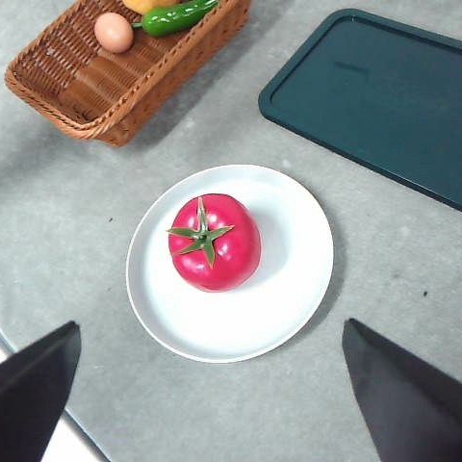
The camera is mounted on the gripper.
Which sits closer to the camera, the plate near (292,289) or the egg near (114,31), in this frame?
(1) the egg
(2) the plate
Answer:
2
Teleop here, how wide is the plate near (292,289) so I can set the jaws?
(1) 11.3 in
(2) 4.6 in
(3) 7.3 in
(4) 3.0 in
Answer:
3
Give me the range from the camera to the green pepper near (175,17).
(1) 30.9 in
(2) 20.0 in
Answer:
2
